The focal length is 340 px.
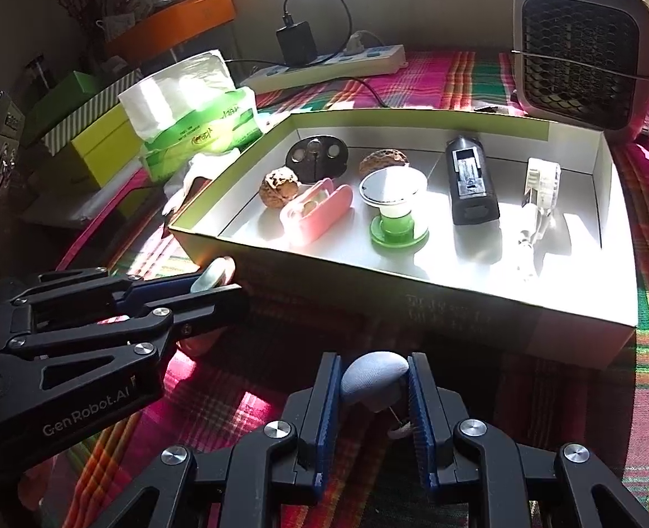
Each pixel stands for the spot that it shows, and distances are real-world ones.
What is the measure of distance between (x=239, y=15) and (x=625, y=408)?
808 millimetres

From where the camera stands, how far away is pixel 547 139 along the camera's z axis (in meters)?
0.175

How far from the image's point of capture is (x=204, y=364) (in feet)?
0.555

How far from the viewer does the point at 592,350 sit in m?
0.096

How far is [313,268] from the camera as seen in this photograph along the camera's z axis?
0.476 feet

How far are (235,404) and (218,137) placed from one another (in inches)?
10.61

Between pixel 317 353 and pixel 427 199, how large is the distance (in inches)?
4.42

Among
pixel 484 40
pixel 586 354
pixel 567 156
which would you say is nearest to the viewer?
pixel 586 354

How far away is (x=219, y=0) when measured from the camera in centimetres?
50.1

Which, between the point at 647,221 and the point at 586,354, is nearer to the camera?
the point at 586,354

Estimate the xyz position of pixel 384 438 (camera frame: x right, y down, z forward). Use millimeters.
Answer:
(22, 67, 118)

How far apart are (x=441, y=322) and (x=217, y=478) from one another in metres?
0.099

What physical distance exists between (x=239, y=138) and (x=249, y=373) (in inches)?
10.21

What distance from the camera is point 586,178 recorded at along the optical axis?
6.74 inches

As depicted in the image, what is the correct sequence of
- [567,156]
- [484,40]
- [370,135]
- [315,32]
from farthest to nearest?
[315,32], [484,40], [370,135], [567,156]

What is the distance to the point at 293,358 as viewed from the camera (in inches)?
6.14

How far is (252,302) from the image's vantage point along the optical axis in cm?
18.6

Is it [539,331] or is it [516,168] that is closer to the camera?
[539,331]

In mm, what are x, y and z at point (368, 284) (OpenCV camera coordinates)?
(17, 8, 133)

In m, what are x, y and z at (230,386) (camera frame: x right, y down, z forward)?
(-0.047, 0.058, 0.155)

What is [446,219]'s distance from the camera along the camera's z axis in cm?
18.3

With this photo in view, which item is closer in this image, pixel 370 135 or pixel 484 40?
pixel 370 135

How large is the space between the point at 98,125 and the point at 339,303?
51.8cm
